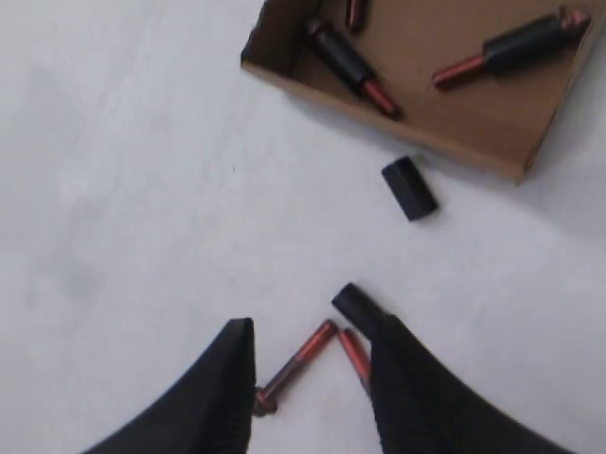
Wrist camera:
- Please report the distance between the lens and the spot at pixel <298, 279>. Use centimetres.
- Roughly 28.2 centimetres from the viewpoint.
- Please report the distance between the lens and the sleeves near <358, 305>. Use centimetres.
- Roughly 25.0 centimetres from the viewpoint.
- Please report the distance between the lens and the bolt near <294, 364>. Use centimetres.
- Roughly 26.1 centimetres from the viewpoint.
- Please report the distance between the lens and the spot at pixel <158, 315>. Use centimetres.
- Roughly 32.0 centimetres from the viewpoint.
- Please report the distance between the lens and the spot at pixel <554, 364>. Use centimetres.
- Roughly 23.1 centimetres from the viewpoint.
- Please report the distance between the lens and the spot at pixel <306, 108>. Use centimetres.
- Roughly 27.8 centimetres from the viewpoint.
